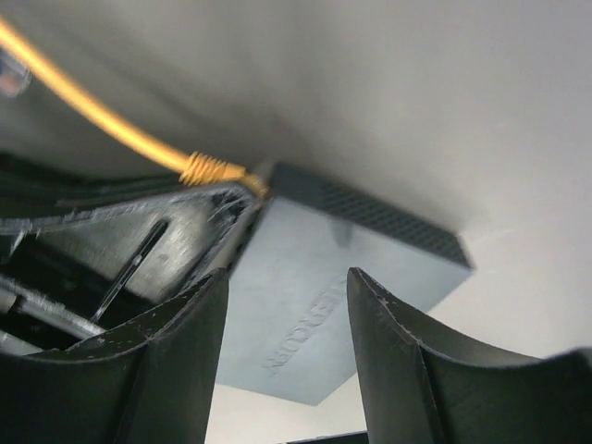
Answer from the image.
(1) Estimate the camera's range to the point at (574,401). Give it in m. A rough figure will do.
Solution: About 0.03 meters
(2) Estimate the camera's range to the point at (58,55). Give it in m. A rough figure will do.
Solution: About 0.15 meters
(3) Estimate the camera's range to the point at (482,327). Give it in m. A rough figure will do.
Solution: About 0.24 meters
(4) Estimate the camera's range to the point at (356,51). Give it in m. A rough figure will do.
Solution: About 0.14 meters
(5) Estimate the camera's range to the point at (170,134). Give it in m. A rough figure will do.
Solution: About 0.17 meters
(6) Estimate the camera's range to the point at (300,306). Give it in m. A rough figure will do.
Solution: About 0.20 meters
